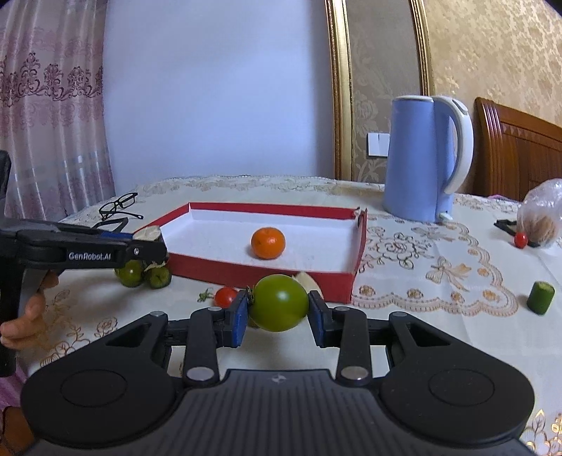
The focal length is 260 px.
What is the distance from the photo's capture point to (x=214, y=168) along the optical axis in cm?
116.6

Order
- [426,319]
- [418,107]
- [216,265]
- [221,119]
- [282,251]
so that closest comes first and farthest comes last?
[426,319] < [216,265] < [282,251] < [418,107] < [221,119]

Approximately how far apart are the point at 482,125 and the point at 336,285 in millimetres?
1071

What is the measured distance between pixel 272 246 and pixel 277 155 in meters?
0.850

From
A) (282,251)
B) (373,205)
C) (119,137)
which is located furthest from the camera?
(119,137)

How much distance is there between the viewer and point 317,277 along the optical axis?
0.239m

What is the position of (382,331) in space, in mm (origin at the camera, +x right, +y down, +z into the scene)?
(38, 35, 85)

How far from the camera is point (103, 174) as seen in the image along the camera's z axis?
1246 mm

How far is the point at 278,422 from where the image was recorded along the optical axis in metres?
0.042

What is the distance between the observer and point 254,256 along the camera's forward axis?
343 mm

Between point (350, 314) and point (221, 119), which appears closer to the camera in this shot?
point (350, 314)

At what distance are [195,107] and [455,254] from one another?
3.814 ft

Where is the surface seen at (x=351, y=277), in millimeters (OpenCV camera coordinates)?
(67, 39, 232)

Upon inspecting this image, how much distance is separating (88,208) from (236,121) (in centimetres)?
71.0

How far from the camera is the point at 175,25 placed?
35.85 inches

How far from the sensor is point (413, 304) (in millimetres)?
231

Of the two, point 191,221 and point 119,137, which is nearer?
point 191,221

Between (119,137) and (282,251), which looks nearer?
(282,251)

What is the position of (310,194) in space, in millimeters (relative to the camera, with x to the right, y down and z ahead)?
(76, -95, 617)

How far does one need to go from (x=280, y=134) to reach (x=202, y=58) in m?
0.535

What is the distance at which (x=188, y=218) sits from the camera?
480mm

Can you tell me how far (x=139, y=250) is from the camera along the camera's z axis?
0.619 feet

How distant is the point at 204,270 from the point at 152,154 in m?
1.160
